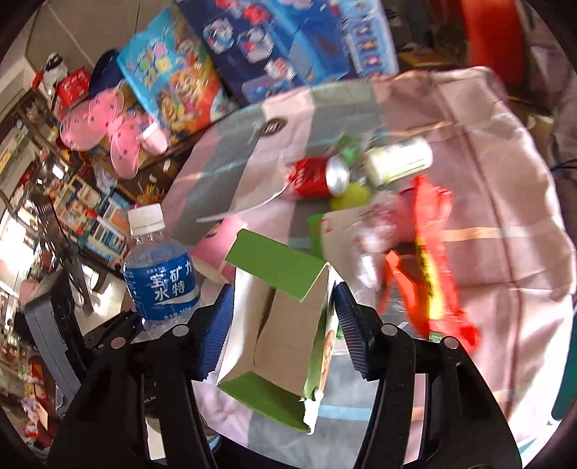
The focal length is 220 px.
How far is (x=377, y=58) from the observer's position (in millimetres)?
340

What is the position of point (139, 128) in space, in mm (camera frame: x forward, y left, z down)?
(686, 592, -422)

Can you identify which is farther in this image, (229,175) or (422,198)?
(229,175)

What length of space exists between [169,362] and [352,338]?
0.239 feet

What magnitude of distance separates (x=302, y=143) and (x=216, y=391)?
44.8cm

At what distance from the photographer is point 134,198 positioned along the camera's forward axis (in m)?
1.163

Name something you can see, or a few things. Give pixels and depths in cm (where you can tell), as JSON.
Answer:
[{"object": "red can", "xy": [317, 179], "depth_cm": 27.2}, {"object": "pale bottle", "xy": [399, 161], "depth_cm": 25.2}, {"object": "green carton", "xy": [278, 325]}, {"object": "cloth", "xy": [487, 162]}]

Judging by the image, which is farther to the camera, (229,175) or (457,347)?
(229,175)

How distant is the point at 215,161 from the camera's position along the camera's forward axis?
534 mm

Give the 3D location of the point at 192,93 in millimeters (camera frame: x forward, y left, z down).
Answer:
(578, 303, -454)

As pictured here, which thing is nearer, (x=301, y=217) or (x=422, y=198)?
(x=422, y=198)

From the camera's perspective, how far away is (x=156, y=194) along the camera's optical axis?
1.002 meters

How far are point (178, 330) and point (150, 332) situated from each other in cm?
11.8

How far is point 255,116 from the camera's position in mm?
530

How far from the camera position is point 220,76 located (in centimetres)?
55.6

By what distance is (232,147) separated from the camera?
0.539 meters

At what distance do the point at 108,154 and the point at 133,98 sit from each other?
0.305 meters

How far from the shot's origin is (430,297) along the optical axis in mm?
139
